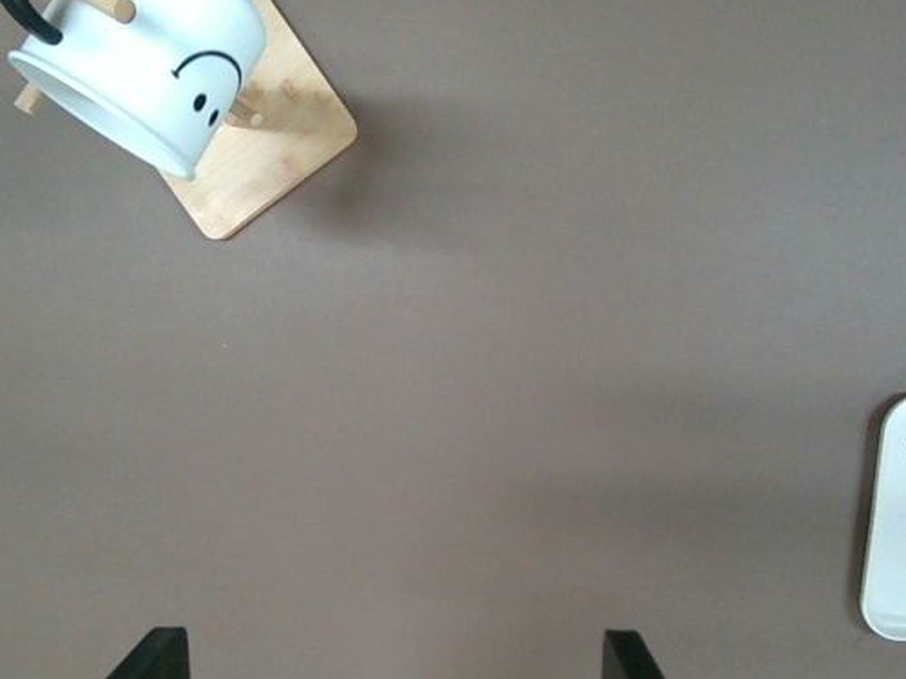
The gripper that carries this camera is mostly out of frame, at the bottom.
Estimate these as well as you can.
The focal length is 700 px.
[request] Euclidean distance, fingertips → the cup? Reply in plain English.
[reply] Close to 27.9 centimeters.
